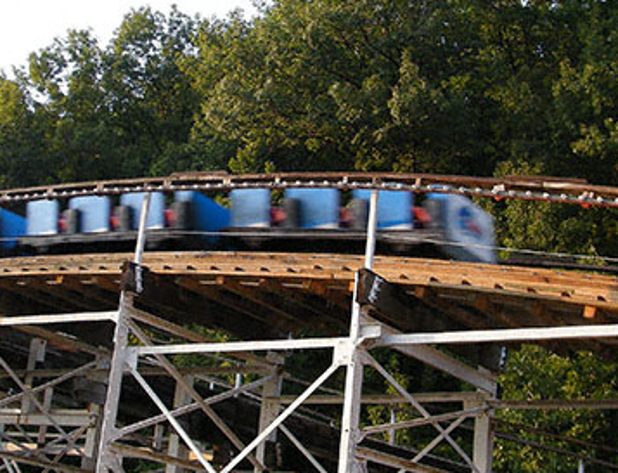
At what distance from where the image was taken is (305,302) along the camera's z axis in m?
13.4

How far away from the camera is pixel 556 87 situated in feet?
96.6

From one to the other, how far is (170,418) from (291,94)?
2192cm

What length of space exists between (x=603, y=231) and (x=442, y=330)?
1686 cm

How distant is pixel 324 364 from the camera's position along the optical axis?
1275 inches

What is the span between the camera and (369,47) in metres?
32.9

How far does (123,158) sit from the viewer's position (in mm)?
40690

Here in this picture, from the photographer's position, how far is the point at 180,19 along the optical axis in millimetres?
47212

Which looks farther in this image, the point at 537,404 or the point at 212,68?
the point at 212,68

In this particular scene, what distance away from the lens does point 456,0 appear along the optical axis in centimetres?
3325

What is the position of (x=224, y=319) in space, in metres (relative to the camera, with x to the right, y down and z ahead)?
(-1.15, 1.13, 14.39)

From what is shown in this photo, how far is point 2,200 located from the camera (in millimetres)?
13802

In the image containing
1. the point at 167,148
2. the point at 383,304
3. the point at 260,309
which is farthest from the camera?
the point at 167,148

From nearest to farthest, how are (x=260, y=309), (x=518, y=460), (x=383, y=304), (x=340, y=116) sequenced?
(x=383, y=304) → (x=260, y=309) → (x=518, y=460) → (x=340, y=116)

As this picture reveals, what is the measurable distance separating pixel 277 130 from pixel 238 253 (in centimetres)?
2105

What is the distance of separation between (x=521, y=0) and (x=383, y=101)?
665cm

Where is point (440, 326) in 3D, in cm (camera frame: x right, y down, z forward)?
(148, 102, 1214)

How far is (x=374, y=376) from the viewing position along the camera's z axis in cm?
3041

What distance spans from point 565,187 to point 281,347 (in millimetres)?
3375

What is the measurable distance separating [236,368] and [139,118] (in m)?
30.5

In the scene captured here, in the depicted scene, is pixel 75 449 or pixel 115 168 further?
pixel 115 168

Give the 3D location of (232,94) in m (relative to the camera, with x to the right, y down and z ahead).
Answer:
(-2.36, -4.38, 32.89)
